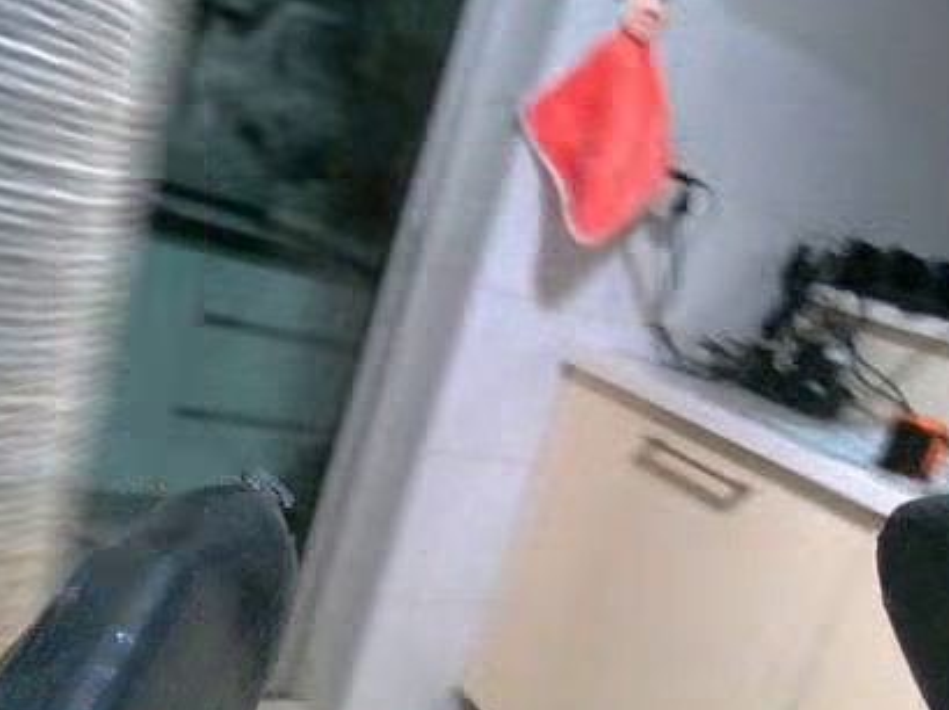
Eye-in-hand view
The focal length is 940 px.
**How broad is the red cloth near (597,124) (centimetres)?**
about 17.7 centimetres

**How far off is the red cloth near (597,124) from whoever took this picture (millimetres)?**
about 1158 millimetres

